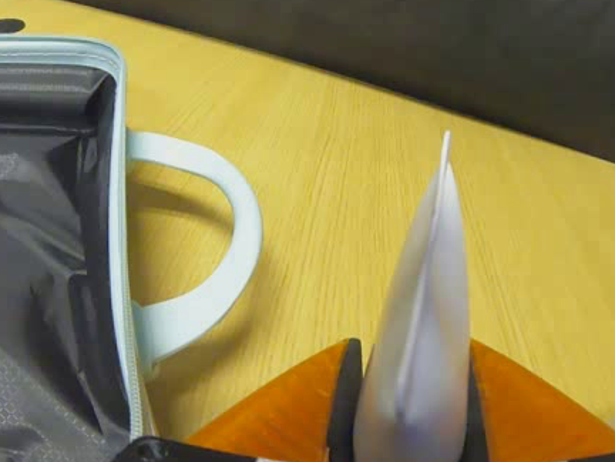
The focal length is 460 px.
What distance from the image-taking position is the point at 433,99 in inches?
20.63

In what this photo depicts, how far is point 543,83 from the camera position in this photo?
0.481 meters

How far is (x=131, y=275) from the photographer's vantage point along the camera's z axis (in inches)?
9.84

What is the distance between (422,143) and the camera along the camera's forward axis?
45.2 cm

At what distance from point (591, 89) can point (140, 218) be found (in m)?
0.543

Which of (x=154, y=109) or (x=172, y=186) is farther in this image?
(x=154, y=109)

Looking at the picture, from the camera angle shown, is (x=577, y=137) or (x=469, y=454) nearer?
(x=469, y=454)

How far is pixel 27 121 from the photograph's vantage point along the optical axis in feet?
0.879

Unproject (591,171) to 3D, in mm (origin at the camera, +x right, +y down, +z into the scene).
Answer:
(371, -79, 510)

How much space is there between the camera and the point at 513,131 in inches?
21.24

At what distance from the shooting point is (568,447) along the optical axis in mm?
75

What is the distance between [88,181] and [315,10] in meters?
0.353

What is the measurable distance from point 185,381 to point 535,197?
0.385 metres

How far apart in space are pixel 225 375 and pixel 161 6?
496 mm

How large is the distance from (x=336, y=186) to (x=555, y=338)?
0.703 feet

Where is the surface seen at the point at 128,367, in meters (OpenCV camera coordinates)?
(-0.065, 0.056, 0.148)

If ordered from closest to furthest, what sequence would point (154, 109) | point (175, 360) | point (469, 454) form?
1. point (469, 454)
2. point (175, 360)
3. point (154, 109)

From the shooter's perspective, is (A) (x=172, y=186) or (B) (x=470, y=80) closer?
(A) (x=172, y=186)

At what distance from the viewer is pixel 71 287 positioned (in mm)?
207

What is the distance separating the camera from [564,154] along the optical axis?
1.740 ft

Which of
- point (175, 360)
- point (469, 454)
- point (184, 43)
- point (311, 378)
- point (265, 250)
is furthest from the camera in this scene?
point (184, 43)

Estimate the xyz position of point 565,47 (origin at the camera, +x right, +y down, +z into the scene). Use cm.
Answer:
(30.4, -24.6, 43.8)

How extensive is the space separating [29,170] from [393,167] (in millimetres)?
303
